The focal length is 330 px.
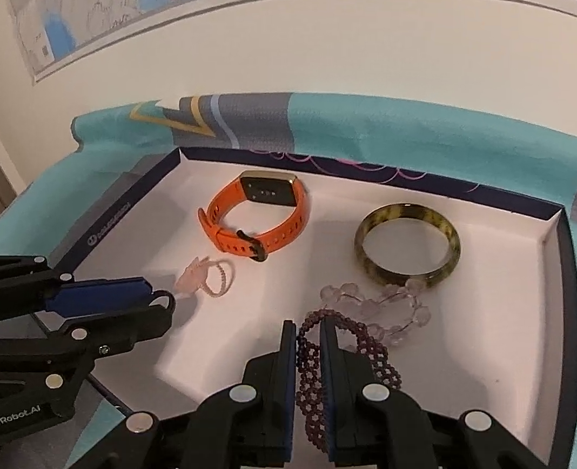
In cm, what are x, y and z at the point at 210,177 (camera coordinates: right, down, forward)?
(-6.6, -4.9, 27.5)

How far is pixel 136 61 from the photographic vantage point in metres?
0.35

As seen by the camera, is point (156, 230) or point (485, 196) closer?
point (485, 196)

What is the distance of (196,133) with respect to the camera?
35.5 cm

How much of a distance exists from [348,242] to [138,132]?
34.2 centimetres

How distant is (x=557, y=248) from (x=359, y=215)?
0.13 metres

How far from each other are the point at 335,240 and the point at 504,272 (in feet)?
0.34

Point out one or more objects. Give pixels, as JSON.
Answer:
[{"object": "purple beaded bracelet", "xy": [311, 376]}]

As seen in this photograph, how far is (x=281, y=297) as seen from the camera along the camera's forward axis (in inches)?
7.02

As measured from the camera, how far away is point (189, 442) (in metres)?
0.06

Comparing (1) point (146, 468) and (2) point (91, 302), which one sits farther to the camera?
(2) point (91, 302)

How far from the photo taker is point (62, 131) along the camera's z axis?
0.57m

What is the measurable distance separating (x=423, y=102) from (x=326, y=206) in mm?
119

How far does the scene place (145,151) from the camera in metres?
0.38

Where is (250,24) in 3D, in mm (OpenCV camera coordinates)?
(-36, -192, 258)

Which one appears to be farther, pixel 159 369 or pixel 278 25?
pixel 278 25

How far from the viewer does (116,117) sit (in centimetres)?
40.5

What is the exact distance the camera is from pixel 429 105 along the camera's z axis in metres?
0.23
